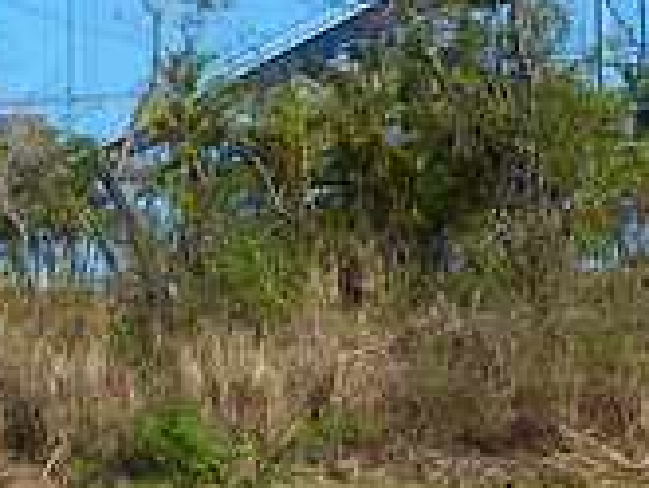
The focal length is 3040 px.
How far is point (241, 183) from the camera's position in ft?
80.1

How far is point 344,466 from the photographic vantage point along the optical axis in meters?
19.2

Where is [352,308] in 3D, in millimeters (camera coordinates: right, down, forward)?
(191, 475, 22467)

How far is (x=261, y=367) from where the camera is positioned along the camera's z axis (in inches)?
800

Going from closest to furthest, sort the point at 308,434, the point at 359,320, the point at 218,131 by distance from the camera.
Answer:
the point at 308,434 < the point at 359,320 < the point at 218,131

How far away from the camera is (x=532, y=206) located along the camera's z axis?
22811mm

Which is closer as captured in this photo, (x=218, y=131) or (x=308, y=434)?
(x=308, y=434)

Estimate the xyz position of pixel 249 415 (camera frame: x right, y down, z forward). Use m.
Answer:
(-0.50, 1.12, 20.06)

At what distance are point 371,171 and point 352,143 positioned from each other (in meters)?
0.30

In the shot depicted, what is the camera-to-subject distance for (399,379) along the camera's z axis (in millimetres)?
20178

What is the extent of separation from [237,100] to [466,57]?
8.56ft

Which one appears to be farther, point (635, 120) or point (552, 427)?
point (635, 120)

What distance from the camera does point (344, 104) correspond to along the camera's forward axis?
24.2 meters

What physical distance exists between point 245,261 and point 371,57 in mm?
2668

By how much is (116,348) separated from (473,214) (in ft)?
10.5

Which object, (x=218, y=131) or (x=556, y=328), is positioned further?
(x=218, y=131)

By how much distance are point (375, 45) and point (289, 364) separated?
465cm

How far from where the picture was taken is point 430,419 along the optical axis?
19.9m

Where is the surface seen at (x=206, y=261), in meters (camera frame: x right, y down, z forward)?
(-0.90, 0.14, 23.25)

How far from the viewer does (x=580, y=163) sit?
22861 millimetres

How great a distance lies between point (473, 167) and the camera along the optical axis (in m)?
23.3

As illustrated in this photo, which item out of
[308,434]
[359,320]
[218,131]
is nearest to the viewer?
[308,434]

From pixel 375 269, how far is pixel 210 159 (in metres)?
2.85
